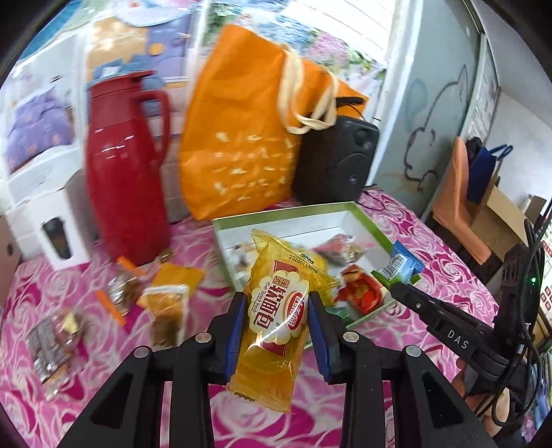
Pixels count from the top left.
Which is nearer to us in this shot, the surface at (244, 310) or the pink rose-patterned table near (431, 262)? The surface at (244, 310)
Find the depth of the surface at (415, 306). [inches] 6.3 in
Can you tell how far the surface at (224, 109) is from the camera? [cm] 25.2 cm
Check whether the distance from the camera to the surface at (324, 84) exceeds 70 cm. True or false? False
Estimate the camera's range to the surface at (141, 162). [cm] 23.1 cm
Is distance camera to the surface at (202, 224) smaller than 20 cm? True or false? False
